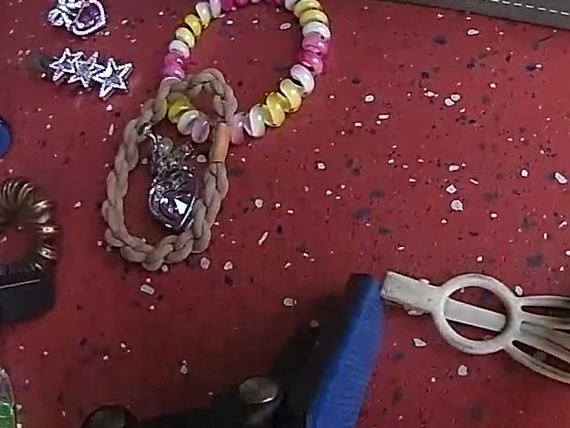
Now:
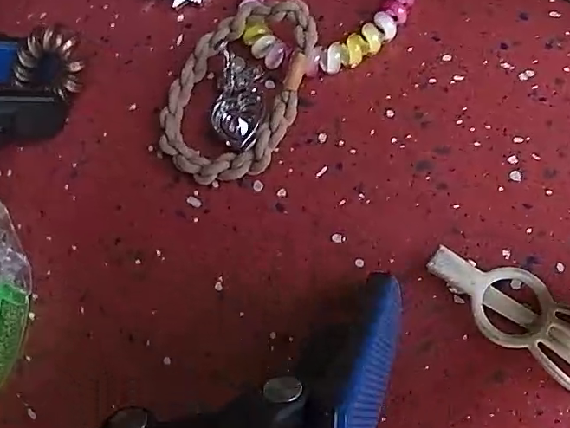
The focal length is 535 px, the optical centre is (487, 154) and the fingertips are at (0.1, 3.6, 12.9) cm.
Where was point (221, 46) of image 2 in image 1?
[146, 129]
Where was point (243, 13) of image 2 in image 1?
[163, 92]
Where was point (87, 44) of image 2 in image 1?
[27, 150]
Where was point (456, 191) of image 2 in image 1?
[399, 232]
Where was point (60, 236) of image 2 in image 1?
[31, 344]
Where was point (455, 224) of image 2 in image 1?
[403, 267]
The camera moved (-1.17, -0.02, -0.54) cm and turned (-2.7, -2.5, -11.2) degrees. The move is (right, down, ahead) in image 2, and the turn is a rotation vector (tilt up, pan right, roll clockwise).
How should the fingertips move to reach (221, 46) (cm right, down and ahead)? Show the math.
Match in image 1: (146, 129)
Lens distortion: too large to triangulate
Depth ~ 14.2 cm
Right of the camera ~ -7.9 cm
Down from the camera ~ -3.2 cm
Offset = (right, down, depth) - fingertips = (-7.9, -3.2, 14.2) - (0.1, 3.6, 12.9) = (-8.0, -6.8, 1.3) cm
Between the fingers? no
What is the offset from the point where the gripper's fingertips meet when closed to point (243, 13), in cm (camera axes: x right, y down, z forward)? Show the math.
Match in image 1: (163, 92)
Lens distortion: too large to triangulate
Depth ~ 15.0 cm
Right of the camera ~ -7.6 cm
Down from the camera ~ -4.4 cm
Offset = (right, down, depth) - fingertips = (-7.6, -4.4, 15.0) - (0.1, 3.6, 12.9) = (-7.7, -8.0, 2.1) cm
Between the fingers? no
